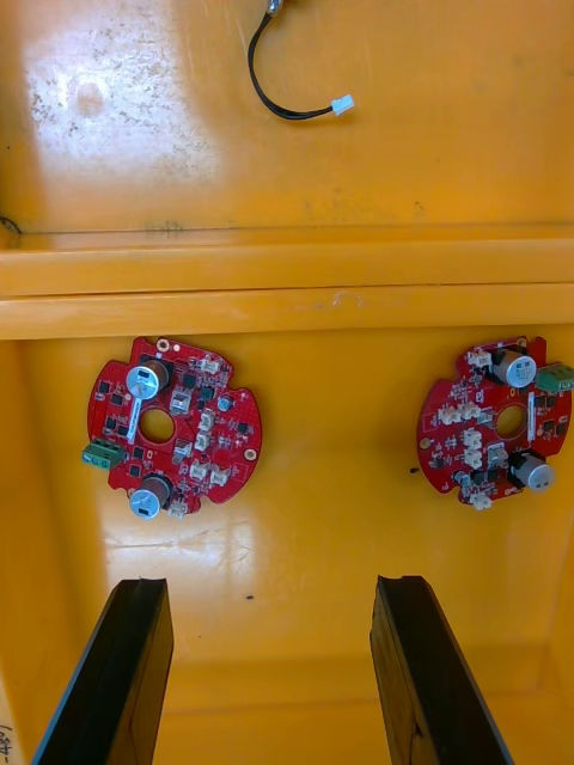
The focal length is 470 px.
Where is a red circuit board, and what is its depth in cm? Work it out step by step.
Pixel: (110, 404)
Opposite edges: (90, 397), (259, 451)
Span in pixels = sqrt((259 - 90)**2 + (451 - 397)**2) = 177 px
Physical span ~ 9.2 cm
Distance from the camera = focal length * physical span / span in pixels = 470 * 9.2 / 177 = 24.4 cm
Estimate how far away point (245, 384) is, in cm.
24.3
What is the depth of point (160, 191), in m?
0.21
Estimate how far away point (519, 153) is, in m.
0.21
